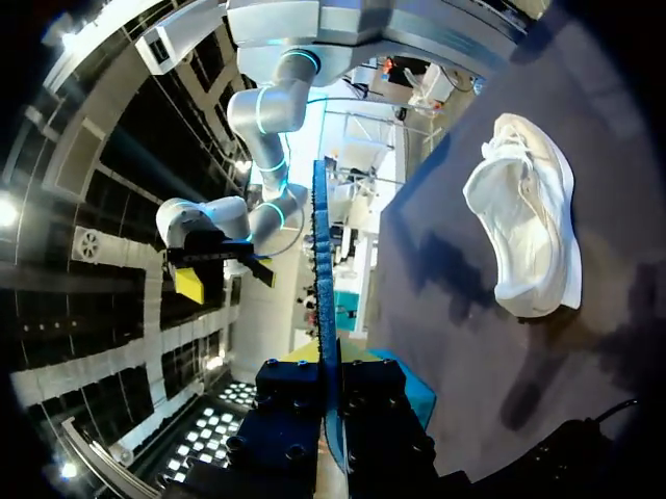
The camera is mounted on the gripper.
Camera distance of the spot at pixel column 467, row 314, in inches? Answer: approximately 13.8 inches
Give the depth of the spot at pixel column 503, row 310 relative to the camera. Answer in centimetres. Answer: approximately 25.8 centimetres
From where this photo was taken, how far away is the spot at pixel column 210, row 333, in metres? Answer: approximately 6.744 metres
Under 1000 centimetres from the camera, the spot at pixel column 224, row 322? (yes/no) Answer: yes
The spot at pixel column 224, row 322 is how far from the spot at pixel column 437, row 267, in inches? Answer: approximately 336.1 inches
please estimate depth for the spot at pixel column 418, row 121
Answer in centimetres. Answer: approximately 232.8 centimetres
